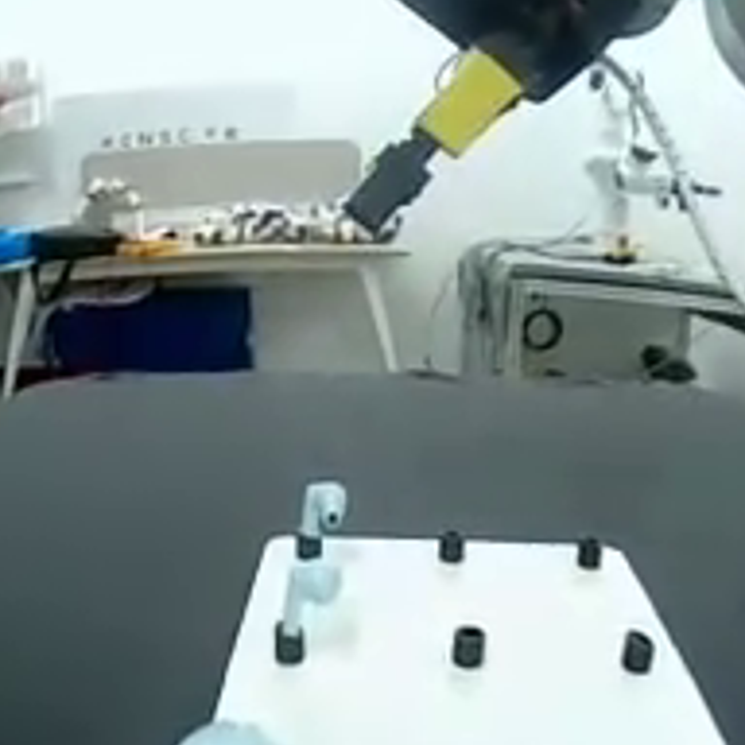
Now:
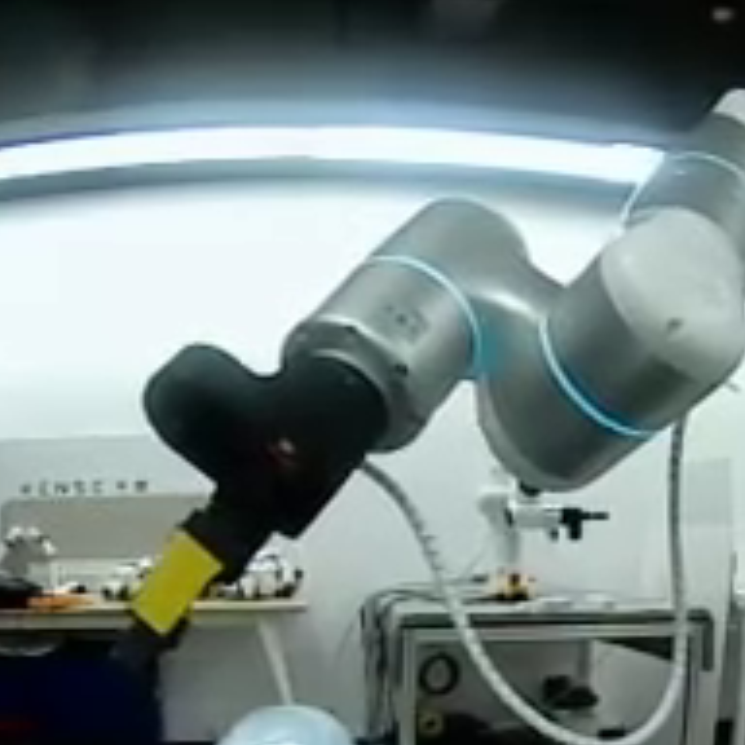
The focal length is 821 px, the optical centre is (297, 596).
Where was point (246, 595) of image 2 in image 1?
[345, 239]
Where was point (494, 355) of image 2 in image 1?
out of view
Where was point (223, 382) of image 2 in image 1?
out of view
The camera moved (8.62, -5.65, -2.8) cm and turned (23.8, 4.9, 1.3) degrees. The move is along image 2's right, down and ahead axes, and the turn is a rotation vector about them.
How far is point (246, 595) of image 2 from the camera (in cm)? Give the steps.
In image 1: (345, 239)
Lens distortion: too large to triangulate
Depth ≈ 284.7 cm
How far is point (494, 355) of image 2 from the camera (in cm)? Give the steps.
In image 1: out of view, so can't triangulate
Depth ≈ 47.1 cm
